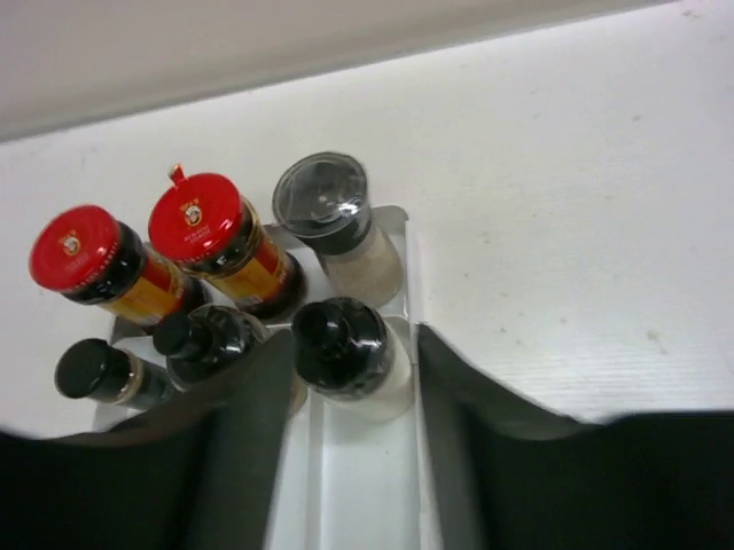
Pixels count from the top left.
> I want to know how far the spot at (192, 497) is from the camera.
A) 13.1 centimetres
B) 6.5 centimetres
B
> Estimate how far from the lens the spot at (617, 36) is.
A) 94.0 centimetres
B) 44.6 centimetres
B
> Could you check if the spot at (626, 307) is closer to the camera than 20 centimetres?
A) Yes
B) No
B
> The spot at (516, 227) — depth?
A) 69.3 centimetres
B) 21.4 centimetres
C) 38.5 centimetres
C
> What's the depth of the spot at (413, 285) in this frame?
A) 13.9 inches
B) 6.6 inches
A
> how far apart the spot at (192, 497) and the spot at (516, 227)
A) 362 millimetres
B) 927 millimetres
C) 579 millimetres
A
